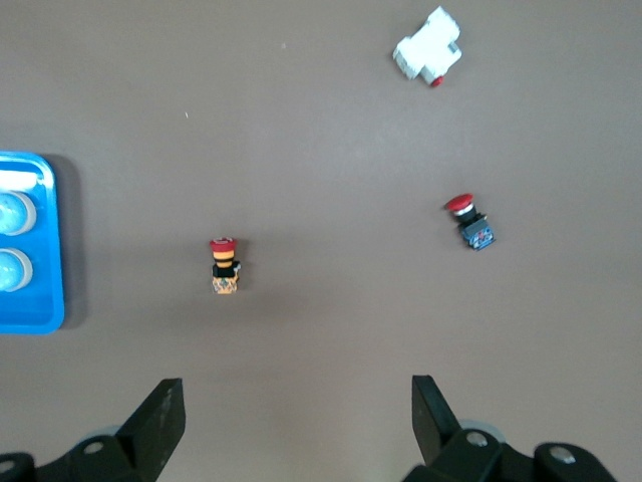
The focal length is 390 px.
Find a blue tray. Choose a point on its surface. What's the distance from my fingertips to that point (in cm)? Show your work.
Where the fingertips would meet: pixel (297, 384), depth ≈ 16.4 cm
Blue tray: pixel (32, 310), depth ≈ 59.6 cm
Ahead = object depth - fingertip depth = 59.6 - 16.4 = 43.2 cm
Right of the fingertips ≈ -44.0 cm
Down from the fingertips ≈ 4.6 cm
Straight-line distance = √(ahead² + right² + down²) = √(43.2² + (-44.0)² + 4.6²) = 61.8 cm
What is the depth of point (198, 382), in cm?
61.7
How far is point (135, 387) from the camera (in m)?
0.619
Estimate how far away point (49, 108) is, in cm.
55.0
